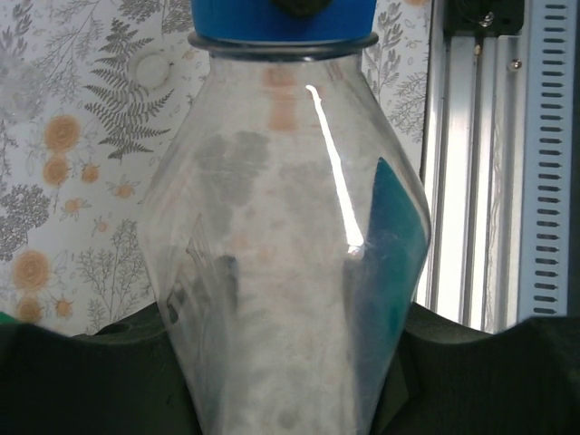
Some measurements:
The distance from the camera to the aluminium rail @ (471,181) is 32.9 cm.
Comparing the spot at (152,400) and the spot at (43,276), the more distant object is the spot at (43,276).
The photo places the spot at (500,156) at a depth of 32.9 cm.
From the viewpoint of this photo, the spot at (566,53) is 33.2 cm away.
As the crow flies, the spot at (43,276) to the aluminium rail @ (471,181) is 43.4 cm.
In this image, the depth of the spot at (541,149) is roughly 32.5 cm.
